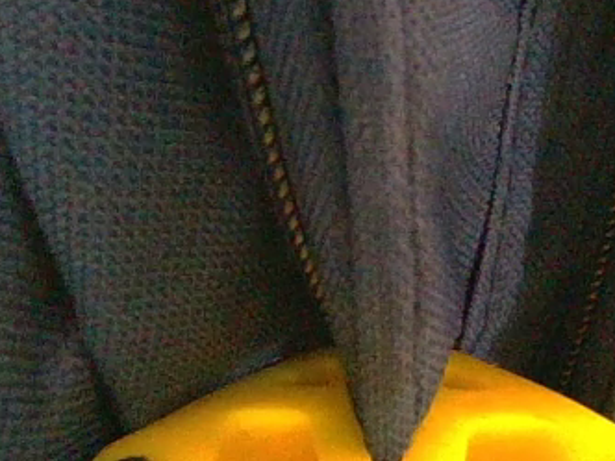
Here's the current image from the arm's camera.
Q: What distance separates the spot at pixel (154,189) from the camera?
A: The spot at pixel (154,189) sits about 6.7 centimetres away.
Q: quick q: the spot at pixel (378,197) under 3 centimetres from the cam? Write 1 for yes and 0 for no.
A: 0
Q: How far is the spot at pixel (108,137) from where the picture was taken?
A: Looks like 6.4 centimetres.
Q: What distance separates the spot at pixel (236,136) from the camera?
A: Looks like 7.0 centimetres.
